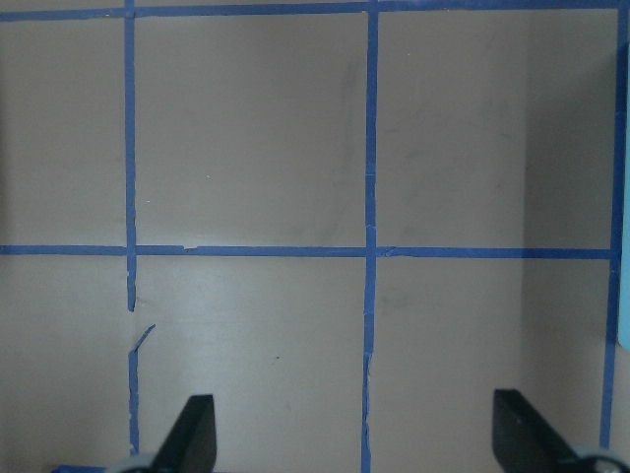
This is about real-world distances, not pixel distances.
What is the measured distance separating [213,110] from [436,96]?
222 millimetres

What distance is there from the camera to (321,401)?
1.563 ft

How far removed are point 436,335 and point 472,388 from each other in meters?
0.066

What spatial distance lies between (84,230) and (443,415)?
16.48 inches

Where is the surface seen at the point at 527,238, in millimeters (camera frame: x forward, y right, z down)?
(452, 207, 2)

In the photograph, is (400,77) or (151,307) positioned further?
(151,307)

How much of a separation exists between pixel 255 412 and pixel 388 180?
277 mm

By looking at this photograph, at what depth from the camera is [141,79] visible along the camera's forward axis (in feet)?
1.518

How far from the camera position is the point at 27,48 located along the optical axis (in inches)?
18.38

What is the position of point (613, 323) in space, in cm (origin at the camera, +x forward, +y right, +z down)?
(45.2, 29.4, 8.6)

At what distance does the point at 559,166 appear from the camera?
1.461ft

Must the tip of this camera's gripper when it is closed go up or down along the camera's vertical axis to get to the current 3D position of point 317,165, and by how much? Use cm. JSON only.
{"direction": "up", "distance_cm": 12.9}

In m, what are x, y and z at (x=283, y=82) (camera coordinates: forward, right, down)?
(0.455, -0.033, -0.153)

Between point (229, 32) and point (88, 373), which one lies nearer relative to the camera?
point (229, 32)

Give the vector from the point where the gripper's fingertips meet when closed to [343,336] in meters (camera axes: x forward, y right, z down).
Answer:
(0.310, 0.015, 0.045)

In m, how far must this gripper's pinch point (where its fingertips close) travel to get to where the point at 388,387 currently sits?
0.332

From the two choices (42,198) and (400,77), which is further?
(42,198)

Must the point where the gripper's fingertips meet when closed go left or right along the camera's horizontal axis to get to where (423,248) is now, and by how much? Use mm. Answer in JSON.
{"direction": "right", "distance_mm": 95}

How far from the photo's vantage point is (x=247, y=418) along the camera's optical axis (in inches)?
18.98

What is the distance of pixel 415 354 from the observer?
1.532ft

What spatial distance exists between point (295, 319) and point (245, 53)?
10.72 inches

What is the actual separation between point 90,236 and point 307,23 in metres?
0.311

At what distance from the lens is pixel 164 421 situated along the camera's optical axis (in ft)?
1.601

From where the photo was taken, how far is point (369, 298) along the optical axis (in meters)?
0.466

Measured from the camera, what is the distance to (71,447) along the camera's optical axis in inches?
19.54
